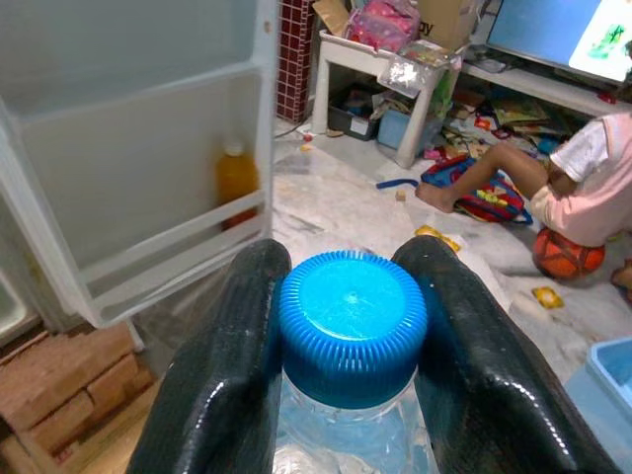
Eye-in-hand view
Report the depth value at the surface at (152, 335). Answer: roughly 91.2 centimetres
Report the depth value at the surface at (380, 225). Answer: roughly 130.8 centimetres
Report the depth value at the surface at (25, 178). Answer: roughly 41.1 centimetres
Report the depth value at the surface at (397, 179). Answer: roughly 151.6 centimetres
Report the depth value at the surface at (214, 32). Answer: roughly 52.9 centimetres
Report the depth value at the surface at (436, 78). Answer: roughly 136.3 centimetres
